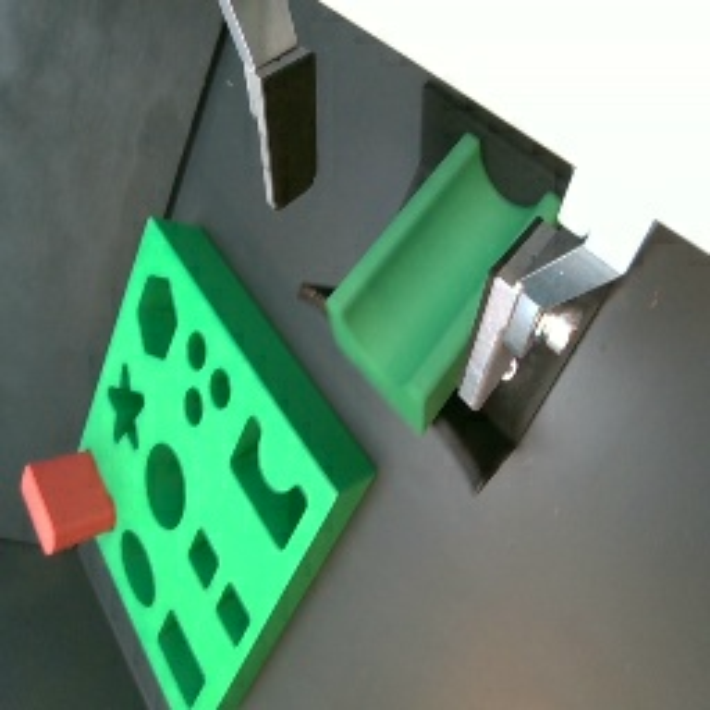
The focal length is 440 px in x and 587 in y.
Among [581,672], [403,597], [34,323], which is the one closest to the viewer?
[581,672]

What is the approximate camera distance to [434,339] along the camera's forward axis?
0.654 feet

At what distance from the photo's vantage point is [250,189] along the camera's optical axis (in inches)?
13.82

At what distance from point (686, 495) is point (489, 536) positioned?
0.323 ft

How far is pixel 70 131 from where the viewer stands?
1.183 ft

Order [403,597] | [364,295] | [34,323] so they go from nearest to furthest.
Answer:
[364,295], [403,597], [34,323]

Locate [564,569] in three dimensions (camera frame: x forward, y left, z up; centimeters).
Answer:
(23.7, -12.0, -8.7)

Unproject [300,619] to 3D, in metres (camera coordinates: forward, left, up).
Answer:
(0.339, 0.036, -0.154)

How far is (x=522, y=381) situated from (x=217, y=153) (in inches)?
11.15

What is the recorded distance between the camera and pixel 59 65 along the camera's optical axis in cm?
34.2

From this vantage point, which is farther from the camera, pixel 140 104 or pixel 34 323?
pixel 34 323

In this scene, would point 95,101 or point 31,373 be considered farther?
point 31,373

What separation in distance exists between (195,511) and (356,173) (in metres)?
0.220

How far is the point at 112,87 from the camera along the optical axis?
0.354 m

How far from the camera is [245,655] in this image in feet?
0.994

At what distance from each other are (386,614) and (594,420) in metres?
0.165

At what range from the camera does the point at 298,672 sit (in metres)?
0.342

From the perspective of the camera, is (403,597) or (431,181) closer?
(431,181)

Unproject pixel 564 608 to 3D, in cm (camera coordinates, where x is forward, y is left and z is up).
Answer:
(23.7, -12.0, -10.4)

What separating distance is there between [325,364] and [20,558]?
17.06 inches

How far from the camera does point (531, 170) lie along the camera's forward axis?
0.681 feet

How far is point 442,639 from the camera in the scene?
276mm

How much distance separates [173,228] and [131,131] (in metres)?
0.081
